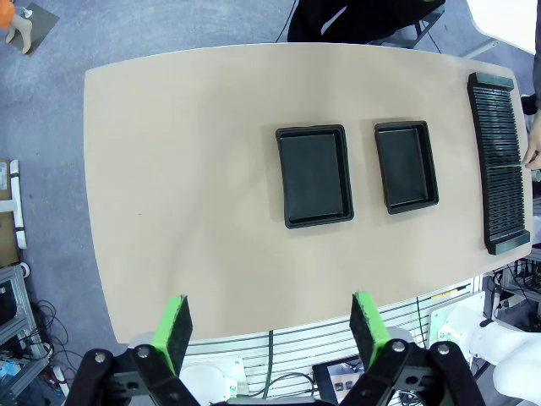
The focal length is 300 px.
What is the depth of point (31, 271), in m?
1.334
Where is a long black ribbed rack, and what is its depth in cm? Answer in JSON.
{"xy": [489, 90], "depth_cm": 63.6}
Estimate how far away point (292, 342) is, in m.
0.762
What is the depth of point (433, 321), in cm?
80.5
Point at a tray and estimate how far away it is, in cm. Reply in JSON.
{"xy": [313, 151], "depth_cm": 60.0}
